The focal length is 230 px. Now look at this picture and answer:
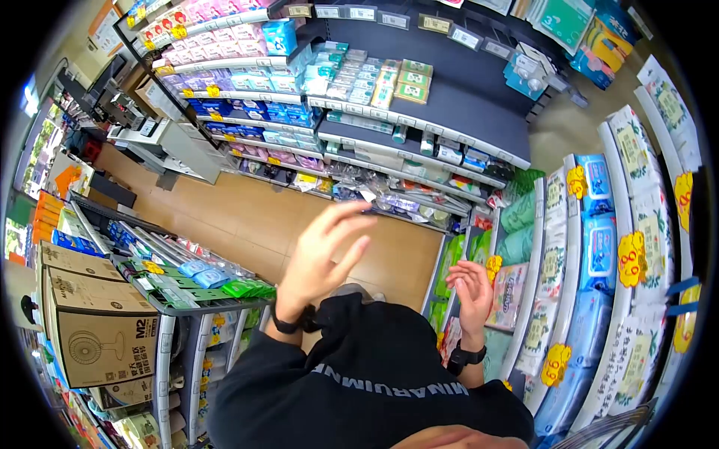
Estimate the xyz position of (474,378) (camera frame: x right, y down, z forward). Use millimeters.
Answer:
(257, 332, 366)

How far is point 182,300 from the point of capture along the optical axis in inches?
19.18

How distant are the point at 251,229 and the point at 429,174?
1645 millimetres

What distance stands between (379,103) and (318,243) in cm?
64.3

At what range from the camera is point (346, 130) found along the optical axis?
97.1 cm

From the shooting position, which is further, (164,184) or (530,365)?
(164,184)

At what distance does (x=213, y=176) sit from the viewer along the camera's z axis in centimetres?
188.9

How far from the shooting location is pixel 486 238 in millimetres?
1043

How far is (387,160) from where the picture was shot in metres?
1.077

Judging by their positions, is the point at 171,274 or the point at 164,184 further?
the point at 164,184

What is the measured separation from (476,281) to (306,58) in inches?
34.37

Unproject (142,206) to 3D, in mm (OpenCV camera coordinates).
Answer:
(-2558, -206, 1900)

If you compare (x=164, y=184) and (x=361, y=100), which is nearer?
(x=361, y=100)

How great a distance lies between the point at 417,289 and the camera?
1559 mm

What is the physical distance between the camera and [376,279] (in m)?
1.603

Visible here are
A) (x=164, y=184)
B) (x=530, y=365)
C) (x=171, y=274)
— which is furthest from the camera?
(x=164, y=184)

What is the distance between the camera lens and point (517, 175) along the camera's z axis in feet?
3.339

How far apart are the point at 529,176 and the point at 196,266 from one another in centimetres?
165.8

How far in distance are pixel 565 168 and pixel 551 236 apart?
0.209 m

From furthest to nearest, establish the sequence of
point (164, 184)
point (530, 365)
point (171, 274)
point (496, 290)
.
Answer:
1. point (164, 184)
2. point (496, 290)
3. point (171, 274)
4. point (530, 365)

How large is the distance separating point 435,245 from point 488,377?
115.3 centimetres

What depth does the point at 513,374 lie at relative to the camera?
1.424ft

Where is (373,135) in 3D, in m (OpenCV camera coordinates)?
(0.078, -0.377, 0.940)
